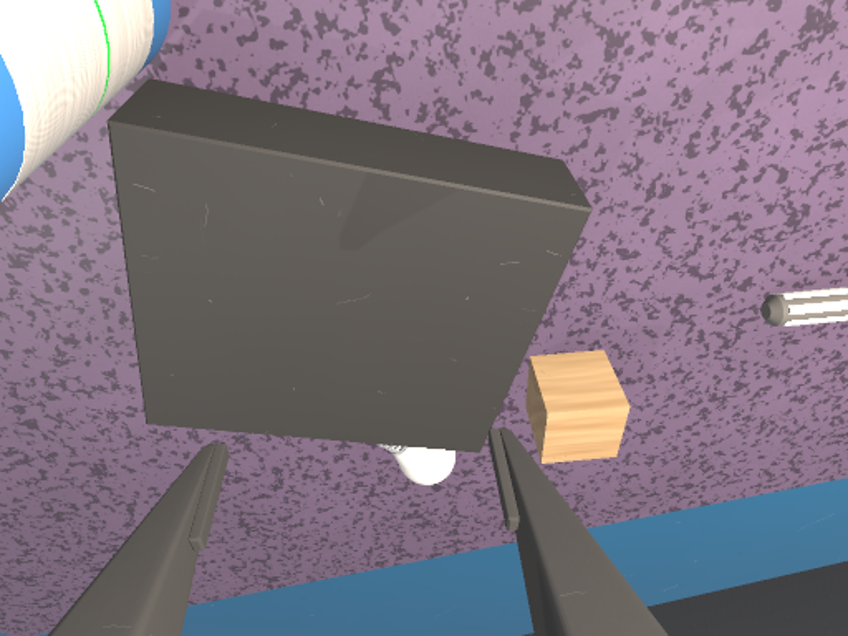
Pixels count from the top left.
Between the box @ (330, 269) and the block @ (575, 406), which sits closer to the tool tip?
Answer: It would be the box.
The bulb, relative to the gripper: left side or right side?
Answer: Right.
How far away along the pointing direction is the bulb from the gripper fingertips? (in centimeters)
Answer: Approximately 6.4 centimeters.
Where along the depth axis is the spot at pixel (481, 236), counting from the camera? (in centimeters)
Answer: Somewhere near 15.7 centimeters.
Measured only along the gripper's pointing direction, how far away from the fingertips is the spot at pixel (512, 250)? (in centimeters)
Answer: Close to 4.9 centimeters.
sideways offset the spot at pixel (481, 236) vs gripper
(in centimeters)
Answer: For the spot at pixel (481, 236): 3.5 centimeters right.
